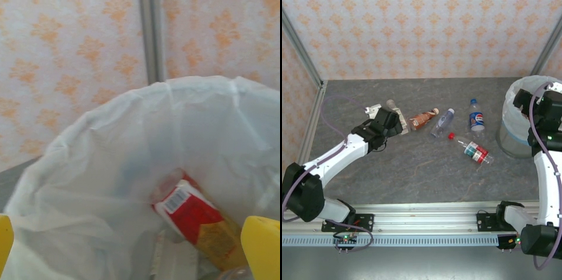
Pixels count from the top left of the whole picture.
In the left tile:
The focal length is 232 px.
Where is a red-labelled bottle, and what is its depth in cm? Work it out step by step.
Location: (189, 215)
Edge pixels: (187, 239), (217, 209)
Size in pixels = sqrt((217 - 187)^2 + (239 - 209)^2) = 42 px
Actual size: about 5.3 cm
Distance = focal length * actual size / size in pixels = 232 * 5.3 / 42 = 29.3 cm
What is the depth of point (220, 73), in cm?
36.3
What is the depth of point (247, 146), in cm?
25.2
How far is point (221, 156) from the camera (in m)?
0.28
